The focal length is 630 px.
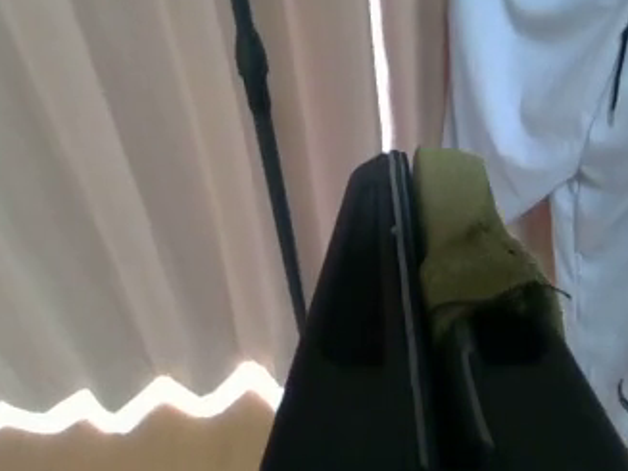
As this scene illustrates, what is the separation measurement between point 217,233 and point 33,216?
30.6cm

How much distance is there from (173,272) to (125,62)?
0.403 meters

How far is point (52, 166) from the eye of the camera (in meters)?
1.031

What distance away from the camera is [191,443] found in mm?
1368

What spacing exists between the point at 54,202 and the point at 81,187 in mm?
59

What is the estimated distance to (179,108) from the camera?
0.972 meters

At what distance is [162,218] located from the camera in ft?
3.509

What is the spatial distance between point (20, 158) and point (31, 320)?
376 millimetres

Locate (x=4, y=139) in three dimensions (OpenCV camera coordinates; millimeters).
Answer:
(-470, -148, 985)

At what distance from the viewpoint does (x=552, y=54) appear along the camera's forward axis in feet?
2.471

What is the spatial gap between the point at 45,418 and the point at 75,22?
962 mm

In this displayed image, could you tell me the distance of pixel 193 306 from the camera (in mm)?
1228

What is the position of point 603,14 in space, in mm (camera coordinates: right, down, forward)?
(328, -250, 673)

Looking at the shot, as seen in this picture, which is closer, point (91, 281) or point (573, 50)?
point (573, 50)

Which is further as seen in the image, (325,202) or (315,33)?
(325,202)

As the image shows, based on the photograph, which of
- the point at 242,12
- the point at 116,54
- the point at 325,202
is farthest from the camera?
the point at 325,202

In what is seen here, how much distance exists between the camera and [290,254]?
2.870 ft

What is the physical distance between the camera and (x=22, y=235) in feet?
3.632

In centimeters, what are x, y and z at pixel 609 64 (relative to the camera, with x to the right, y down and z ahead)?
(34.0, -19.6, 68.7)

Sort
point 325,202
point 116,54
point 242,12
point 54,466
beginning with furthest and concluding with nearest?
point 54,466, point 325,202, point 116,54, point 242,12

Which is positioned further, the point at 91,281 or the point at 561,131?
the point at 91,281

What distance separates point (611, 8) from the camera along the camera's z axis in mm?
660

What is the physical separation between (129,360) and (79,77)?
676 mm
